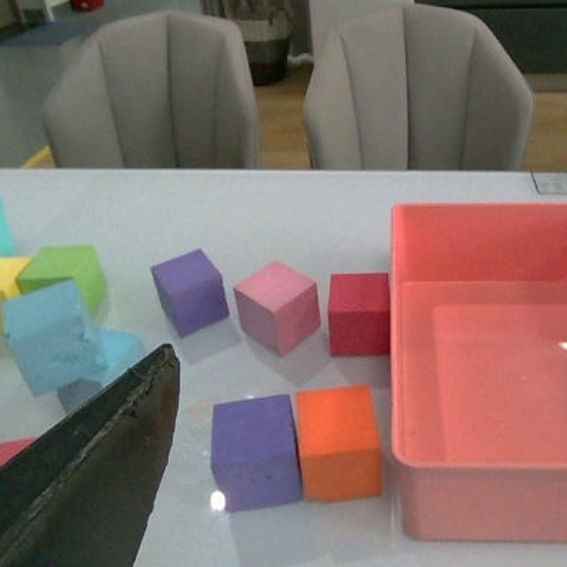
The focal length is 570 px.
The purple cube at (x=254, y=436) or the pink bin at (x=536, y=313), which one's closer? purple cube
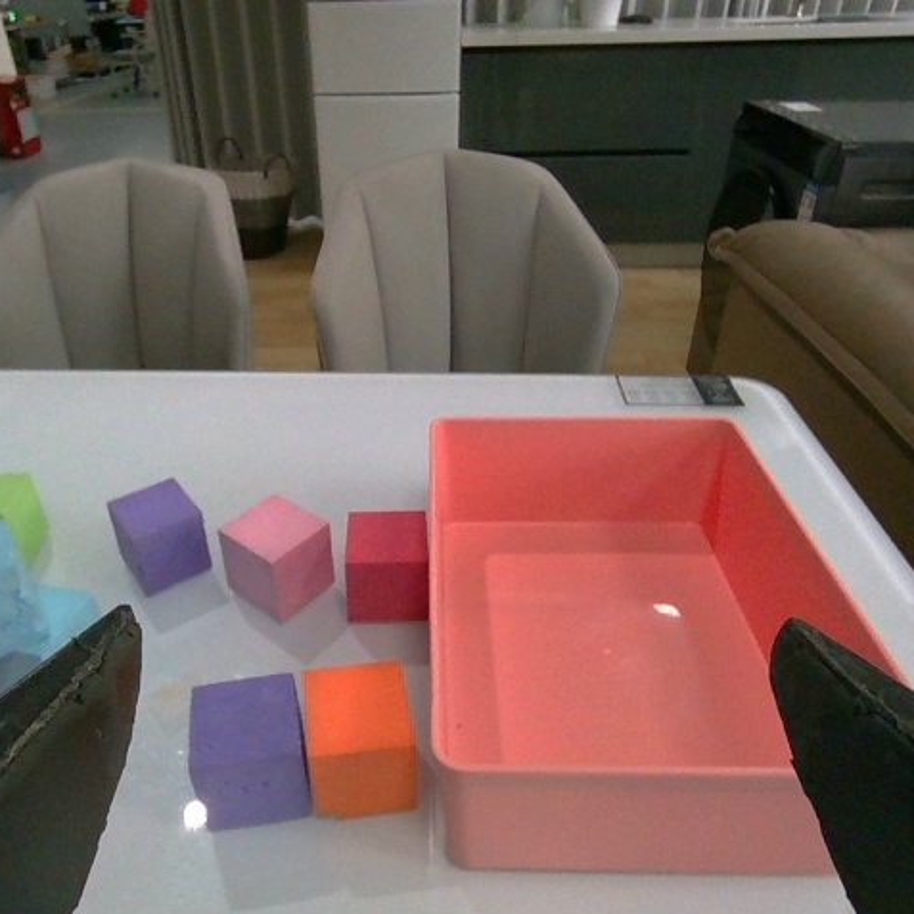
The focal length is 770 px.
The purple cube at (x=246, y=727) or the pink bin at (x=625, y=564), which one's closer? purple cube
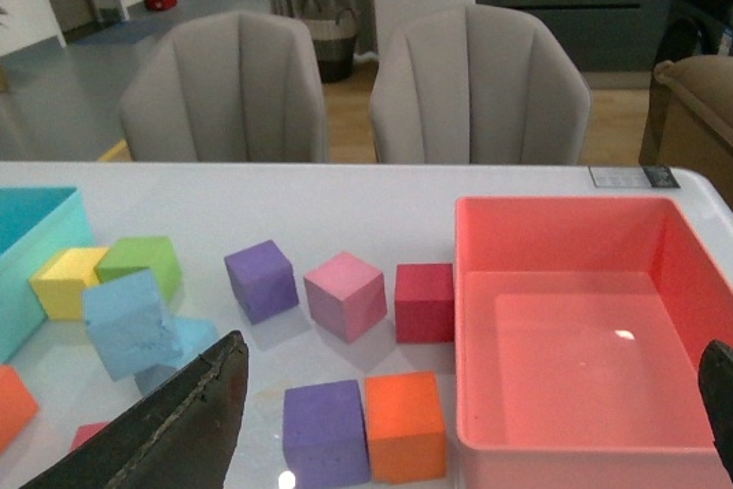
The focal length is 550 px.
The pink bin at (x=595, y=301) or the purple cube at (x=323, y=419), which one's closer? purple cube
